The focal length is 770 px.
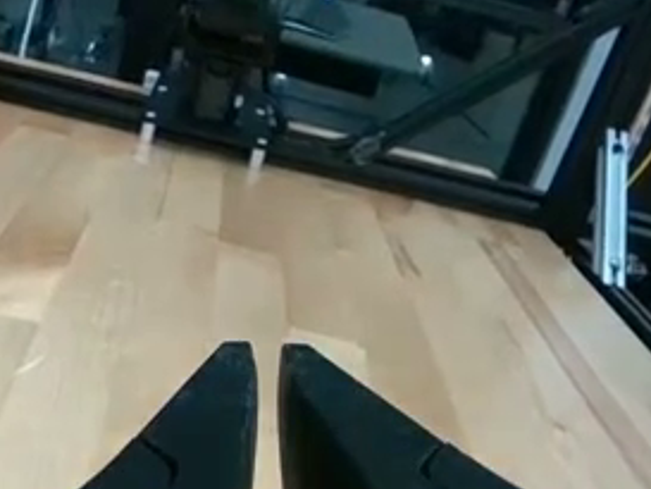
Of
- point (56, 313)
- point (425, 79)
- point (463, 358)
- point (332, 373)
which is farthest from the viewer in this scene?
point (425, 79)

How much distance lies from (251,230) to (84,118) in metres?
0.24

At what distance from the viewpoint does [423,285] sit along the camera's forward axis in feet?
1.97

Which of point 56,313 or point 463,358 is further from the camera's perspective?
point 463,358

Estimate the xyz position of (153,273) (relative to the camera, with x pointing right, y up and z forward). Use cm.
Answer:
(-11.1, -1.8, 48.7)

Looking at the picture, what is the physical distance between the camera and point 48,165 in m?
0.59

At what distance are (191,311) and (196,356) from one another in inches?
1.96

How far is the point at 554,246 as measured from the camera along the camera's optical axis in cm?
78.4

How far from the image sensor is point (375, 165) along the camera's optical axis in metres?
0.78

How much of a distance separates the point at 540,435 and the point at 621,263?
32.5cm

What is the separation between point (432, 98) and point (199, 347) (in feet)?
1.36

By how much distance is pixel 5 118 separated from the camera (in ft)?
2.17

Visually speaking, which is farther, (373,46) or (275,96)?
(373,46)

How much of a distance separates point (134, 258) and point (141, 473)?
0.44 metres

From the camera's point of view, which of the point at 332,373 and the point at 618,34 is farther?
the point at 618,34

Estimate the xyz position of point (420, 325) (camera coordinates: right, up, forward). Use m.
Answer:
(0.061, -0.054, 0.538)

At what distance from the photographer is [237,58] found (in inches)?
28.14

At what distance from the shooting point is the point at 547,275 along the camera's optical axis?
70.5cm

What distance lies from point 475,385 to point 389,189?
33.0cm

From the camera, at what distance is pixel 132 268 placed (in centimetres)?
48.1

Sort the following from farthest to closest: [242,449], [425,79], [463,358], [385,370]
[425,79], [463,358], [385,370], [242,449]

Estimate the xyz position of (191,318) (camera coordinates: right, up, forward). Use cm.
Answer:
(-7.9, -4.4, 44.9)

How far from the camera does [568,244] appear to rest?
2.627 feet
